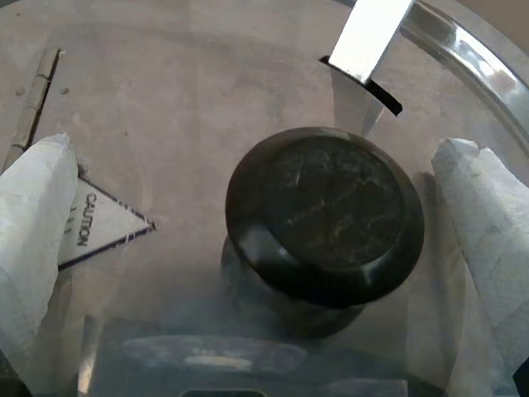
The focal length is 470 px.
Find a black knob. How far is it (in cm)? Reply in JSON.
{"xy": [325, 210], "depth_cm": 10.2}
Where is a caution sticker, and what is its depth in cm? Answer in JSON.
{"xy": [100, 226], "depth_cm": 12.3}
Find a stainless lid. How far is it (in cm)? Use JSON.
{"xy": [157, 88], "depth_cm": 14.7}
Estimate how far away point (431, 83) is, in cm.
15.2
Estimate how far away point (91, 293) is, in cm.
11.5
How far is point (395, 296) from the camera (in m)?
0.118
